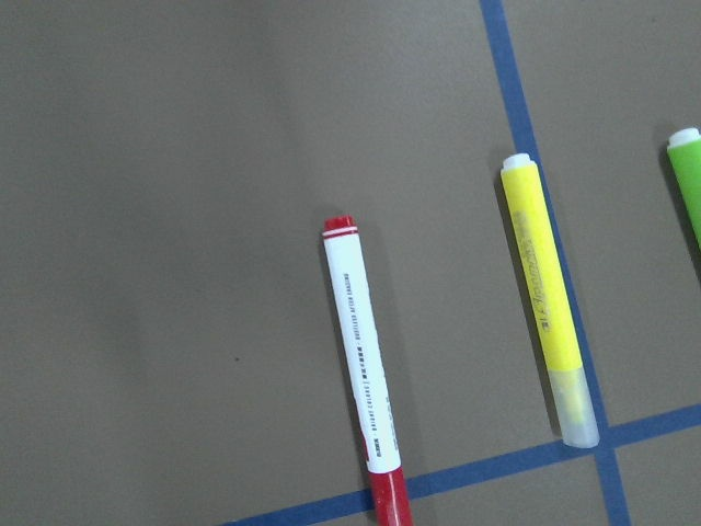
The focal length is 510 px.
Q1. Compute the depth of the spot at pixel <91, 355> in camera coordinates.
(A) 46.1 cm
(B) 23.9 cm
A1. (B) 23.9 cm

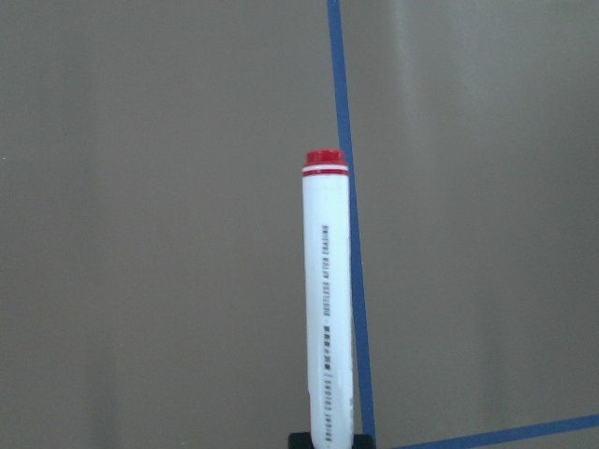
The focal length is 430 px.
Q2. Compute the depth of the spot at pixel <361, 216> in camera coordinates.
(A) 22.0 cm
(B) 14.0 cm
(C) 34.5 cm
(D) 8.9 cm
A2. (C) 34.5 cm

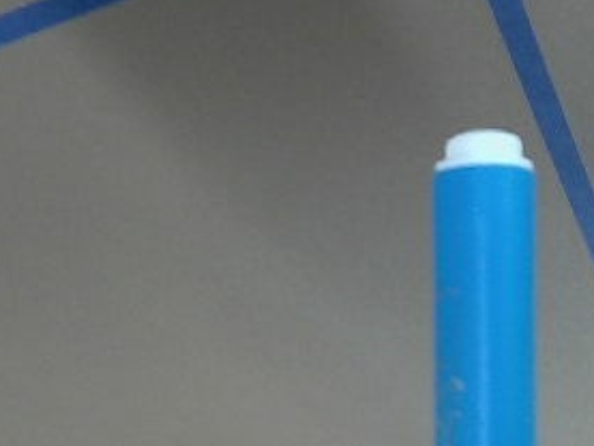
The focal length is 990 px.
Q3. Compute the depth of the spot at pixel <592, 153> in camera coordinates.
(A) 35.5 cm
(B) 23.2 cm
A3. (A) 35.5 cm

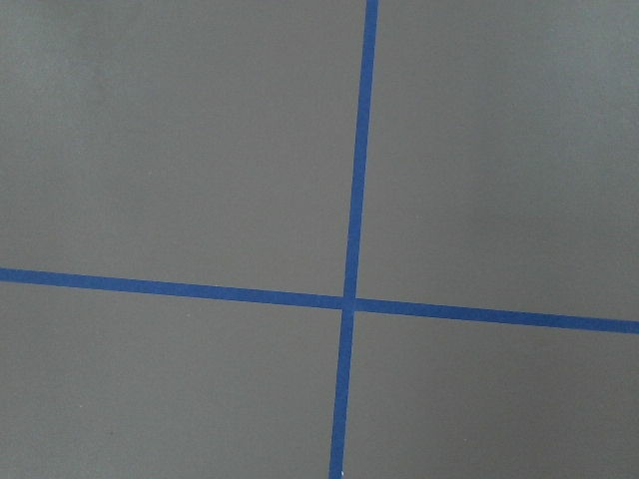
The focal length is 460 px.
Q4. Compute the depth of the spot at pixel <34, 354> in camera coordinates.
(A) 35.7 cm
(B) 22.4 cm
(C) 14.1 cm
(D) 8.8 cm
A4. (A) 35.7 cm

